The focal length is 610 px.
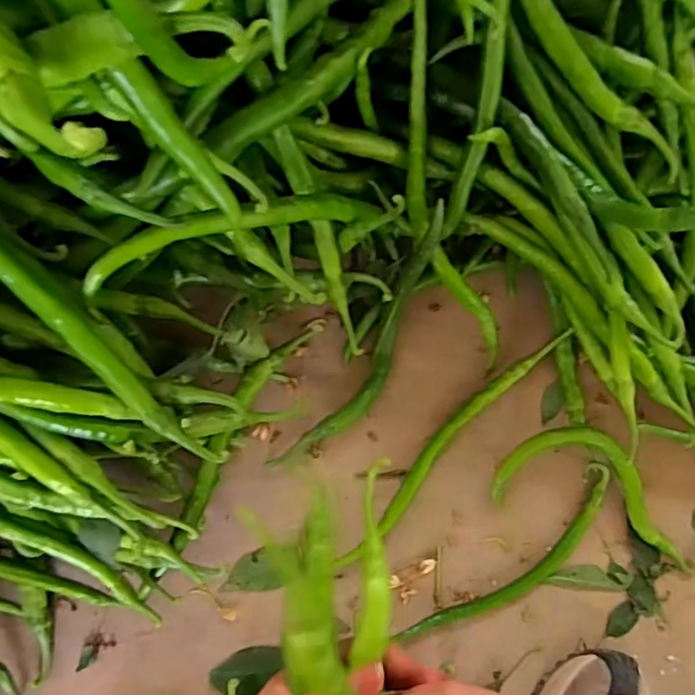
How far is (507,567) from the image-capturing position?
459mm

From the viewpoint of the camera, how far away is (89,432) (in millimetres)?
336

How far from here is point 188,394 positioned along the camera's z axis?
1.132 ft

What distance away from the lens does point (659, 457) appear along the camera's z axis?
0.505 m

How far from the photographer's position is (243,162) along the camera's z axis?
0.401m

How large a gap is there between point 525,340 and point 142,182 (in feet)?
0.943

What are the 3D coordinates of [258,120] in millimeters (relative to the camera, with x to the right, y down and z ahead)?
(-42, -111, 353)

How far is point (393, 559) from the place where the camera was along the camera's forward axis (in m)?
0.456

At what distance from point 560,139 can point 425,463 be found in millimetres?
235

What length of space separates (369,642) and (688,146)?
36.5cm

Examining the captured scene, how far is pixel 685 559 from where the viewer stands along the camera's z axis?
46.6cm

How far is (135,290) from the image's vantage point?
0.408m

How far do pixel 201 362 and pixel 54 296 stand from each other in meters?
0.130

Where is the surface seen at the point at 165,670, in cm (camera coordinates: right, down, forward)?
(-13.6, 24.8, 44.1)

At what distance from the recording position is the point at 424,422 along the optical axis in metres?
0.475

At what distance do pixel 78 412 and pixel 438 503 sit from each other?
26.5 centimetres

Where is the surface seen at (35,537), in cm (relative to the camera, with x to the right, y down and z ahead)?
(-18.9, 12.1, 38.2)
